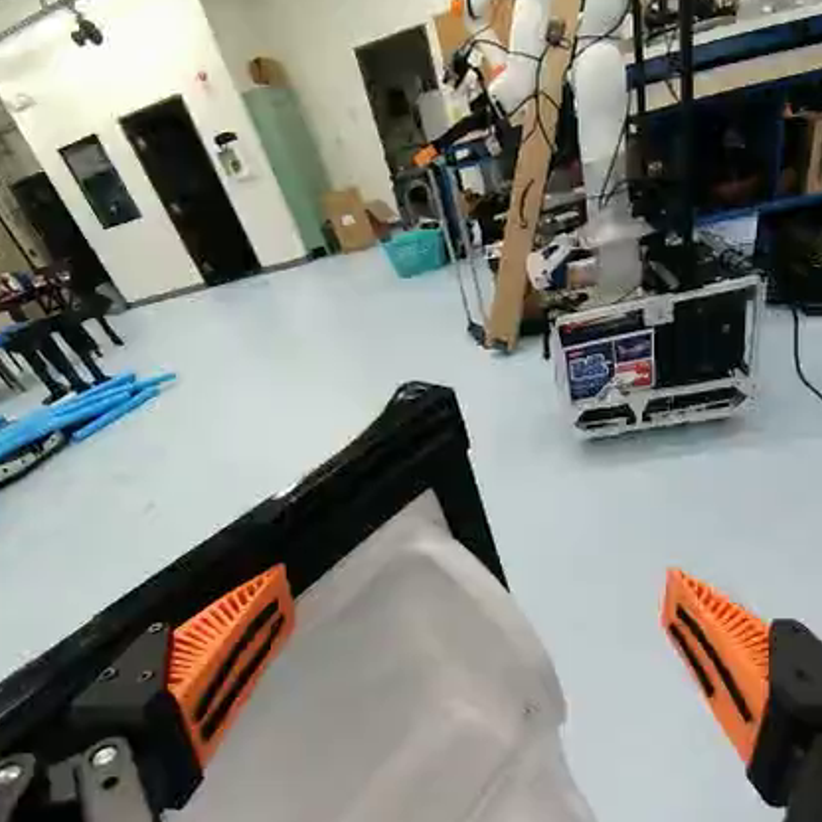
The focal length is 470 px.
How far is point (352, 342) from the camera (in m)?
3.151
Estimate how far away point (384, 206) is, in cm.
684.1
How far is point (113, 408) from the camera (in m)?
3.039
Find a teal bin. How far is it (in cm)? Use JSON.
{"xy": [413, 251], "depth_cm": 417.2}
